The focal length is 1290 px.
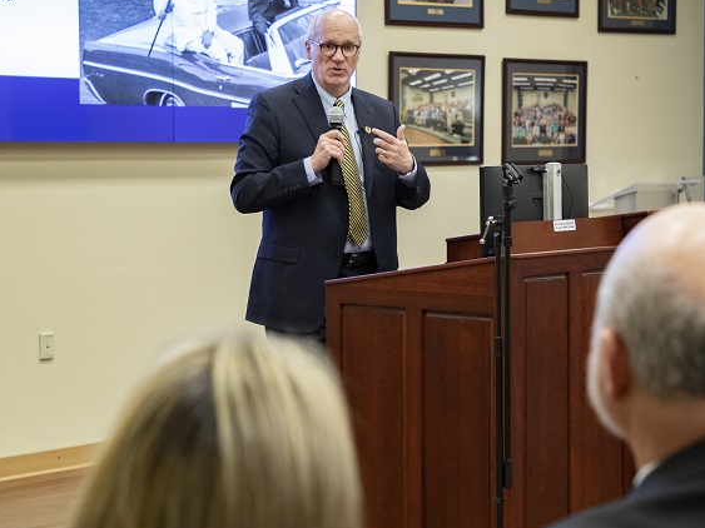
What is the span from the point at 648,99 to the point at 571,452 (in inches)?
200

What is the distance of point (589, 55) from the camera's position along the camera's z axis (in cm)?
773

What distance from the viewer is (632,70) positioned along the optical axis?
798 centimetres

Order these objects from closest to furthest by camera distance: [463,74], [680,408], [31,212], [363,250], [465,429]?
[680,408] → [465,429] → [363,250] → [31,212] → [463,74]

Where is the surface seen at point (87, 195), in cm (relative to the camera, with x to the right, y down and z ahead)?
(-119, -31, 581)

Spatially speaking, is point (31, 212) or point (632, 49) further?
point (632, 49)

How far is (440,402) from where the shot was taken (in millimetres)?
3445

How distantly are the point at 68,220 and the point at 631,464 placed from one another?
308cm

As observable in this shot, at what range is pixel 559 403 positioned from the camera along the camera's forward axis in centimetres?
337

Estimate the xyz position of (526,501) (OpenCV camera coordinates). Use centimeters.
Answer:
(45, 61, 331)

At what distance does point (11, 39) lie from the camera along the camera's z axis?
5.38 metres

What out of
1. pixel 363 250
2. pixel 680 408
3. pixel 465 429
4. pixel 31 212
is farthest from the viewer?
pixel 31 212

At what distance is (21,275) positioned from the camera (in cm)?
562

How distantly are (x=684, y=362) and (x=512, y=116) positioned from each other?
623 cm

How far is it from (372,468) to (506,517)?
468 millimetres

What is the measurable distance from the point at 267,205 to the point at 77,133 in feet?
6.56

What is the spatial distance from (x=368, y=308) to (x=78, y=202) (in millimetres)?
2573

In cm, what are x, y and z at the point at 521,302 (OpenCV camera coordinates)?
(43, 10, 328)

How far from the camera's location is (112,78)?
5724mm

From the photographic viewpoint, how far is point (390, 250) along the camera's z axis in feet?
13.4

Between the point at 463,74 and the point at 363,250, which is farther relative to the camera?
the point at 463,74

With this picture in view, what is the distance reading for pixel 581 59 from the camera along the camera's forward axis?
25.3ft

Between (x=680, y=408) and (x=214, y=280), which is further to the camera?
(x=214, y=280)
